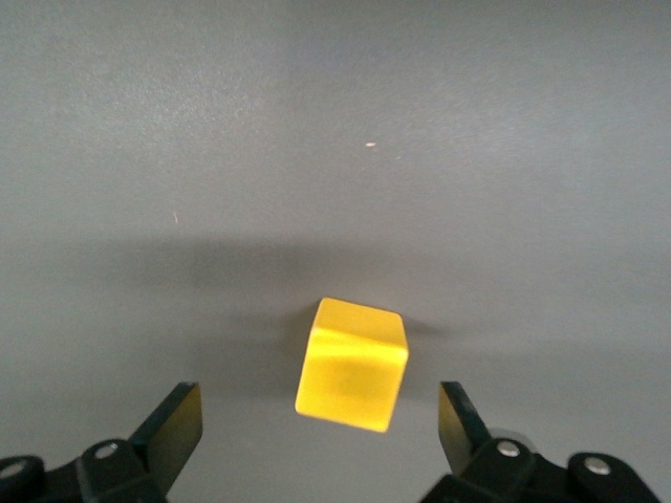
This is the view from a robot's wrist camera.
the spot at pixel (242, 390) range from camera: 26 cm.
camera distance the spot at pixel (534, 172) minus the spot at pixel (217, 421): -4 cm.
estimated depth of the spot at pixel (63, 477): 10 cm.
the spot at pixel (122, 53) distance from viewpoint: 23 cm.
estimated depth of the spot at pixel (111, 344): 26 cm.
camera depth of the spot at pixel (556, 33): 21 cm.
